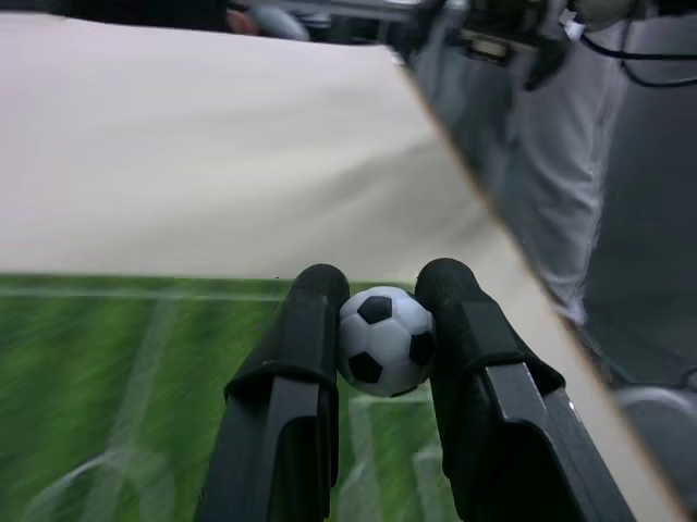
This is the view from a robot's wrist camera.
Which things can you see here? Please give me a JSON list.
["soccer ball", "black gripper fingers", "green soccer field mat", "pale tabletop", "black cables", "grey trousers"]
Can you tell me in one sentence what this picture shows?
A black two-fingered gripper holds a small soccer ball above a table with a green mat printed like a soccer field.
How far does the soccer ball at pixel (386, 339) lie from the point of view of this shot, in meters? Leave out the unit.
0.077
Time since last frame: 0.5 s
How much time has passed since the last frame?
It has been 0.5 s since the last frame.
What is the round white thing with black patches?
It is a small toy soccer ball.
